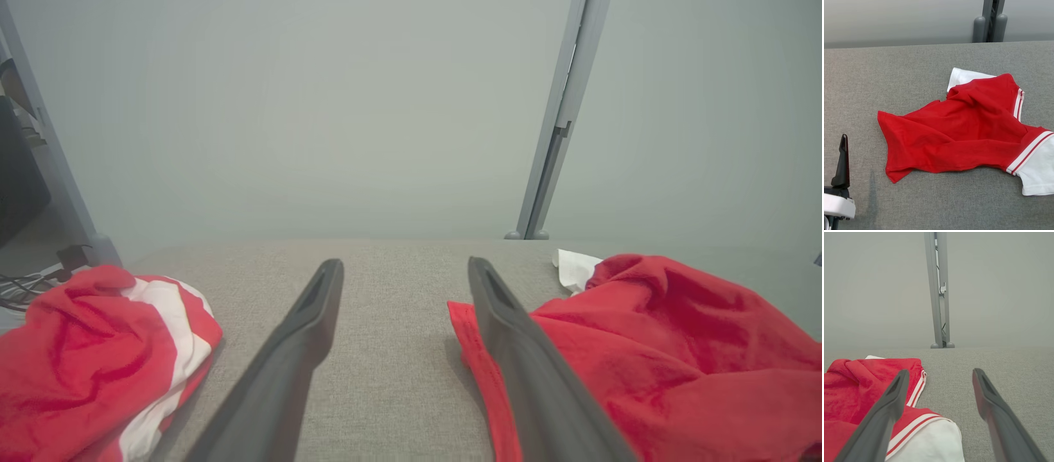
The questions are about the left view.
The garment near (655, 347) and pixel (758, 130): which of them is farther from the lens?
Pixel (758, 130)
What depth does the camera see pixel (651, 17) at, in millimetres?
571 millimetres
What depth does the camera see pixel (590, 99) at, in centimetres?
64.0 centimetres
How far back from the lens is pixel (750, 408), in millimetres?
179 millimetres
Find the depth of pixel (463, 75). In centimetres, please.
59.6 centimetres
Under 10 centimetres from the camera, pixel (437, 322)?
No
